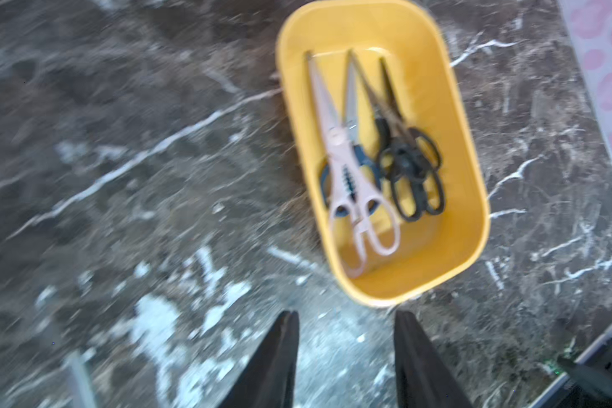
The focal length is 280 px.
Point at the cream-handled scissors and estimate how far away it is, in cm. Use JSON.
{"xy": [356, 195], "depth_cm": 27.5}
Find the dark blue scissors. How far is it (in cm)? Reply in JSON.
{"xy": [351, 104], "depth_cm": 30.2}
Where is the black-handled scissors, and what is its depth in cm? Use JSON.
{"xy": [407, 143], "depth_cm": 29.7}
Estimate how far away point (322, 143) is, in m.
0.292
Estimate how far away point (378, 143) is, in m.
0.313
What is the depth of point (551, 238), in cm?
38.7
